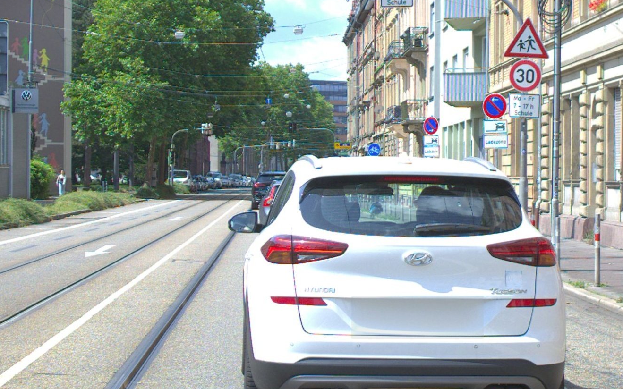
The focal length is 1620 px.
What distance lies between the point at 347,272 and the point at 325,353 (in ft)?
1.43

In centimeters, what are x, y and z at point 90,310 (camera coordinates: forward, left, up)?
(1805, 246, -128)

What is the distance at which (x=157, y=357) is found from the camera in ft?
45.2

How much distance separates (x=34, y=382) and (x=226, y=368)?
179cm

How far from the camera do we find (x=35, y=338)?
15.0 metres

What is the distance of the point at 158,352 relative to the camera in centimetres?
1410

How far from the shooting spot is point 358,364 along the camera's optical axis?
8.35 metres

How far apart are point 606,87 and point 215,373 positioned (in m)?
24.7

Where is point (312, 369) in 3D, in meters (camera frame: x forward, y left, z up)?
(8.38, -0.01, -0.90)

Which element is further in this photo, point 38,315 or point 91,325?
point 38,315

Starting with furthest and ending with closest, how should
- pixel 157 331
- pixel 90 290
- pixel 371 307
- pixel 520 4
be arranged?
pixel 520 4, pixel 90 290, pixel 157 331, pixel 371 307

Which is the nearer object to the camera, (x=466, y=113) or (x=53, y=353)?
(x=53, y=353)

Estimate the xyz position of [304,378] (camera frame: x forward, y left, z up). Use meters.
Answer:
(8.42, 0.04, -0.95)

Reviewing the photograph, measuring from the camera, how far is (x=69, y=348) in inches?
556

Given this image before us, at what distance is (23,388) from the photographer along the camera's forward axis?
1152 centimetres

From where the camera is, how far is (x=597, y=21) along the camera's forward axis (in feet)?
123

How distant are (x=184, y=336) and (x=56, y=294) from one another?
5.10 m

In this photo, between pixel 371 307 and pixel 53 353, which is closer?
pixel 371 307

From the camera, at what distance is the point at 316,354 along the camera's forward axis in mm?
8410

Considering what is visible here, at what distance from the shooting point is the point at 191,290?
2168 centimetres

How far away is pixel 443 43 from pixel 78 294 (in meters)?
54.8

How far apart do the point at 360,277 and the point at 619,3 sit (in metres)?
27.3

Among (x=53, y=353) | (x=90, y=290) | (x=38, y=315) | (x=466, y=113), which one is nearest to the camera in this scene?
(x=53, y=353)
